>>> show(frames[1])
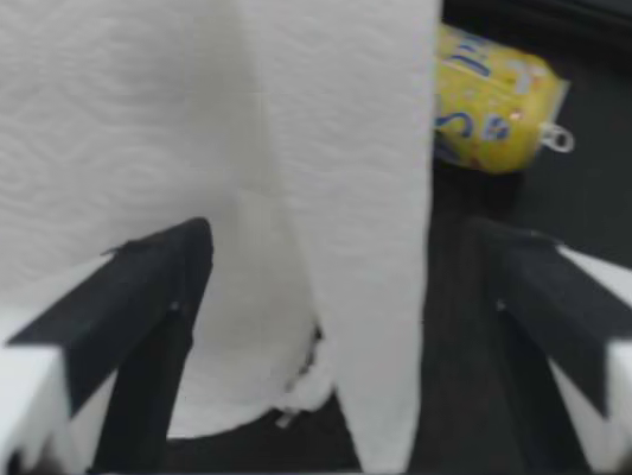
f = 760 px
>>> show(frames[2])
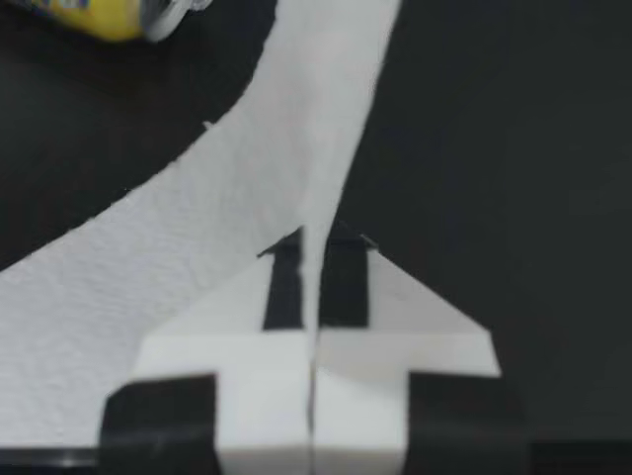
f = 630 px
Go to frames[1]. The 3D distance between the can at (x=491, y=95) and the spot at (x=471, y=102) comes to 1.0 centimetres.
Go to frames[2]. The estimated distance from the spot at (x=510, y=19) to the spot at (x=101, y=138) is 18.9 centimetres.
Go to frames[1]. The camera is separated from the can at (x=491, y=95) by 37.0 centimetres.
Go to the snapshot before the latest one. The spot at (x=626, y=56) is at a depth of 50.7 centimetres.
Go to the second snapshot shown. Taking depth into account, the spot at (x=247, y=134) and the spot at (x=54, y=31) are 10.0 centimetres apart.
